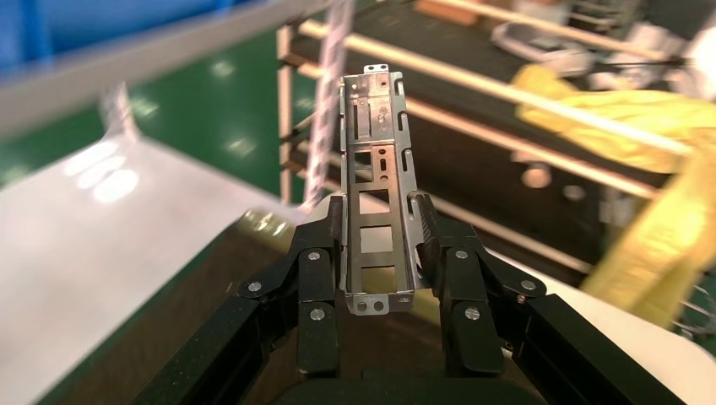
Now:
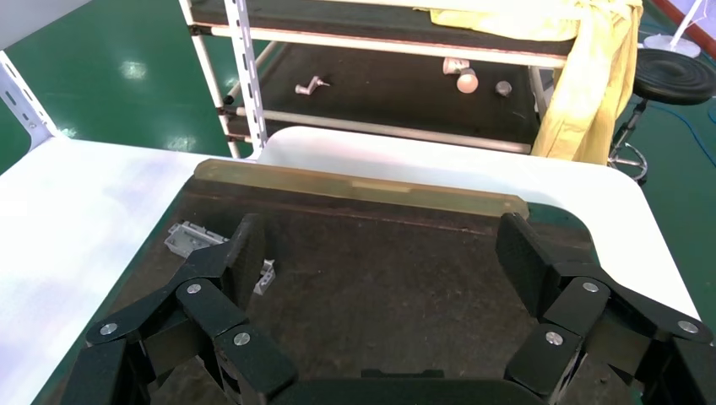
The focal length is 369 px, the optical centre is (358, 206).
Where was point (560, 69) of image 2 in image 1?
[647, 200]
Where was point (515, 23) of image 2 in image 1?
[608, 140]
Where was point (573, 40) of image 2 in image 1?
[668, 175]
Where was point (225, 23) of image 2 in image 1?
[316, 61]
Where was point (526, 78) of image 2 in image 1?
[601, 191]
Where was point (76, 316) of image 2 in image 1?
[77, 328]
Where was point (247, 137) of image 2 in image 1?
[303, 171]
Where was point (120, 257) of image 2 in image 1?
[141, 275]
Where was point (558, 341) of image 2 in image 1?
on the gripper
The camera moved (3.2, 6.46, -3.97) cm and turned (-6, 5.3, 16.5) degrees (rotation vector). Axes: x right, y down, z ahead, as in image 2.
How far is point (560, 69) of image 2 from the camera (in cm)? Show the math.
In image 1: (647, 200)
Lens distortion: small
Without the rotation = (647, 200) rotated by (6, -5.3, -16.5) degrees = (582, 90)
Disparity in x = 582 - 560 = 22 px
Pixels from centre = 582 - 358 = 224 px
Depth = (focal length * move right - pixels from centre * move ahead) / disparity = (369 * 3.2 - 224 * (-3.97)) / 22 = (1180.8 - (-889.28)) / 22 = 2070.08 / 22 = 94.1 cm
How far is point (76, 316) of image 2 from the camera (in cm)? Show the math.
In image 1: (77, 328)
Lens distortion: small
Without the rotation = (77, 328) rotated by (6, -5.3, -16.5) degrees = (76, 375)
Disparity in y = 375 - 316 = 59 px
Pixels from centre = 375 - 206 = 169 px
Depth = (focal length * move down - pixels from centre * move ahead) / disparity = (369 * 6.46 - 169 * (-3.97)) / 59 = (2383.74 - (-670.93)) / 59 = 3054.67 / 59 = 51.8 cm
